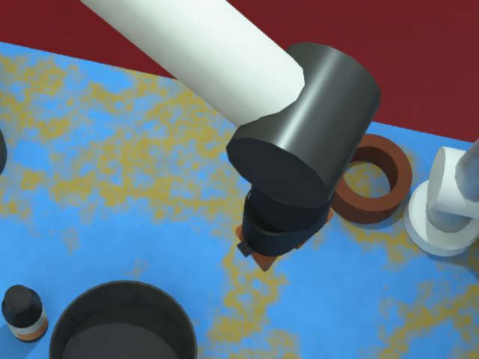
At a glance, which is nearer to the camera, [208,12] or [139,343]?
[208,12]

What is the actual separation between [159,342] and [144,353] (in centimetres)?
2.3

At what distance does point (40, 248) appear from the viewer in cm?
121.1

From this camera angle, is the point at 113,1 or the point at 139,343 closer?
the point at 113,1

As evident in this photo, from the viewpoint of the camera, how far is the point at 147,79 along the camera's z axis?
1326 mm

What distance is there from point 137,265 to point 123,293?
0.256 ft

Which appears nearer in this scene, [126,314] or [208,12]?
[208,12]

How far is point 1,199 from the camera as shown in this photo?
1.234 metres

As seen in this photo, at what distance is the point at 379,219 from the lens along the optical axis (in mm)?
1256

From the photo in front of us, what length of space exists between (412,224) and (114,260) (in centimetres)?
39.6

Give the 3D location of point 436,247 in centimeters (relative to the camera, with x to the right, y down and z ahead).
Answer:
(26.1, 9.1, 123.1)

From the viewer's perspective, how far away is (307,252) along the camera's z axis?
1.242 metres

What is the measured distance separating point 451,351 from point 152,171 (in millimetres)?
462

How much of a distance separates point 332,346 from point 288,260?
127 mm

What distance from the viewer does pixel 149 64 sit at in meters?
2.392

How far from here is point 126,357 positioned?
1160mm

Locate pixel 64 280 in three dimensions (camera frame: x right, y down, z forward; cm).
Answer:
(-22.5, 13.0, 119.7)

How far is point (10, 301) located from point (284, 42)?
1534 mm

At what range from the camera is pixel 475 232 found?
4.061 feet

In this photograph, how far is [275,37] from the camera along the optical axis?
2460 mm

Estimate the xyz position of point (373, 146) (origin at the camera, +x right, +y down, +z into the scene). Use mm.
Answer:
(181, -45, 1261)
